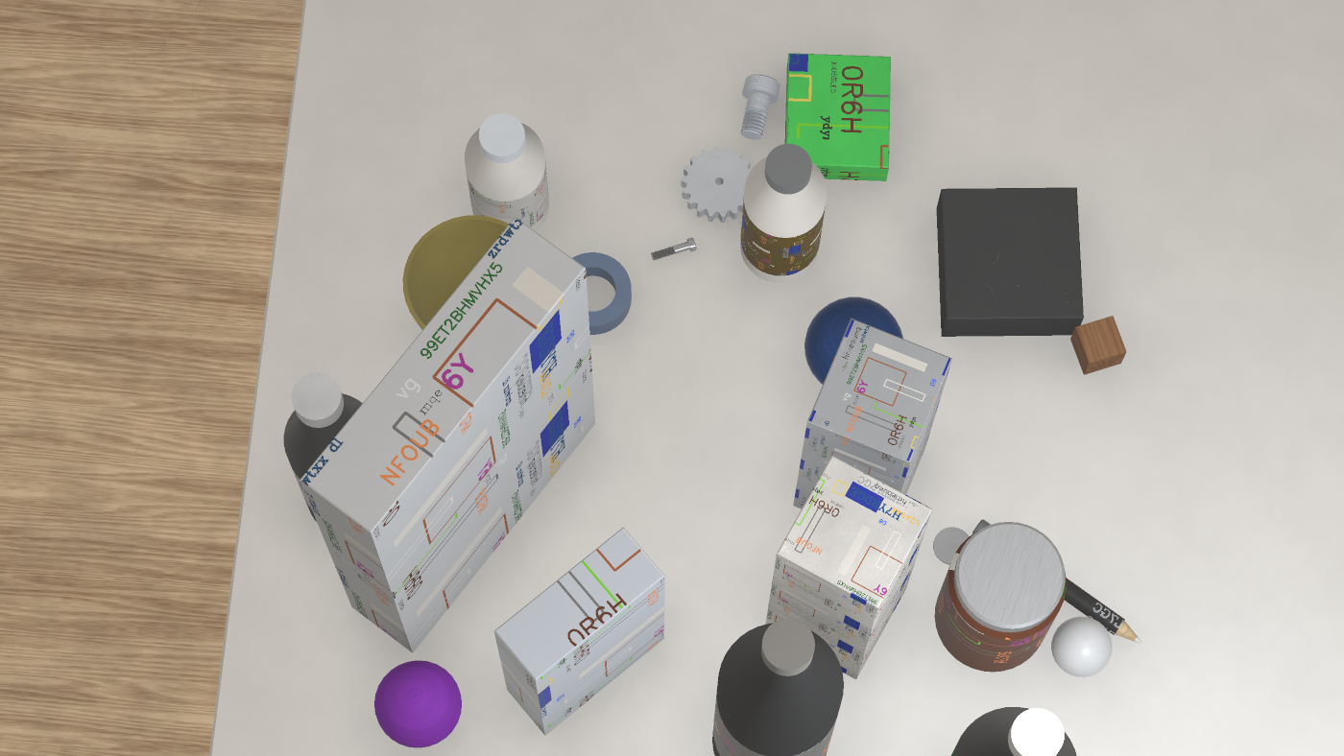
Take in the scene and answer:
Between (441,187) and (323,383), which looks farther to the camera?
(441,187)

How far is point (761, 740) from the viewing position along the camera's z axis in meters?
1.911

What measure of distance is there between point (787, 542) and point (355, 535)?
0.262m

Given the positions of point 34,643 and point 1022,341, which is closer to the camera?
point 1022,341

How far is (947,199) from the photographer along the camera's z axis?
217.0 centimetres

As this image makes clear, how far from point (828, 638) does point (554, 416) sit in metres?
0.226

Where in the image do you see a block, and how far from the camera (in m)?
[1098,344], 2.154 m

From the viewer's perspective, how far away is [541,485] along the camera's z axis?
213.9 cm

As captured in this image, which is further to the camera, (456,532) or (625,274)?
(625,274)

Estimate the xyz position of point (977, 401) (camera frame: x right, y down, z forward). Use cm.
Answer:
(20.8, 1.6, 217.0)

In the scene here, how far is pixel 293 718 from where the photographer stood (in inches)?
82.87

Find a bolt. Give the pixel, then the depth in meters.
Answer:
(757, 104), 2.211 meters

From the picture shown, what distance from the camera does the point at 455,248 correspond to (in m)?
2.128

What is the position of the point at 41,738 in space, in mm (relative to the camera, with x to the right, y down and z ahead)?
(-572, 327, 2902)

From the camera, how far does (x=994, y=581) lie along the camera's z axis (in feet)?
6.572

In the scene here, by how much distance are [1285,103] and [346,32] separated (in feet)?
2.167

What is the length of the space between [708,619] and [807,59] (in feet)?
1.301

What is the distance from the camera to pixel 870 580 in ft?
6.275

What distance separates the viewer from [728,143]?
87.54 inches
